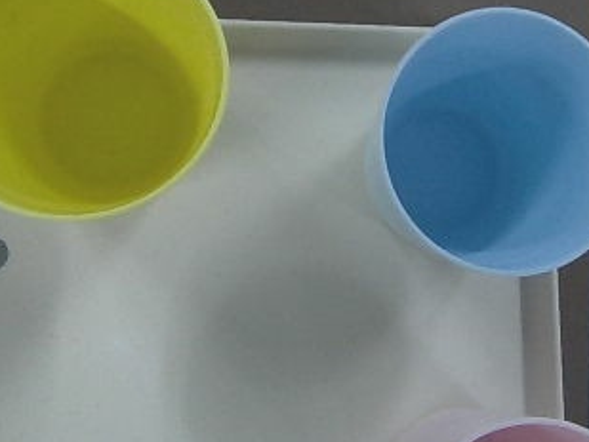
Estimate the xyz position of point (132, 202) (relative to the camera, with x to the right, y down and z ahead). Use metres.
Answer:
(-0.041, -0.005, 0.237)

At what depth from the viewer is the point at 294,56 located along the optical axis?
0.322m

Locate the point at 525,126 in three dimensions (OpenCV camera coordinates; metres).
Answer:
(0.079, -0.032, 0.297)

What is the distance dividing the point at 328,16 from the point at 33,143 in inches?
4.40

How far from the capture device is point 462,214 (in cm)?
31.8

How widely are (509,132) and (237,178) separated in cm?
9.8

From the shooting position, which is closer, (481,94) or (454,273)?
(481,94)

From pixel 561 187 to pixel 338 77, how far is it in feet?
0.308

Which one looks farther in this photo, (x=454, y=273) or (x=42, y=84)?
(x=454, y=273)

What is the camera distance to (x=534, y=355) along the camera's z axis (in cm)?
32.3

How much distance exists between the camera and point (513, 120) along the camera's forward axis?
30.1 cm

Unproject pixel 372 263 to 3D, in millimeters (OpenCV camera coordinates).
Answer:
(28, 15, 322)

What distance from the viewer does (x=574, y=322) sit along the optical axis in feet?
1.077

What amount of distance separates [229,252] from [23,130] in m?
0.078

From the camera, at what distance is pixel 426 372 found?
0.321 meters

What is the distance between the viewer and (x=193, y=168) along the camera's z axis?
0.319m

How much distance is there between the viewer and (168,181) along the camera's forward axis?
0.780ft

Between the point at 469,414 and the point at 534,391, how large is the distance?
34mm

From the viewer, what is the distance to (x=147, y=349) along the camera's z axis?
1.030ft

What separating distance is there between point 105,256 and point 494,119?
0.142 m
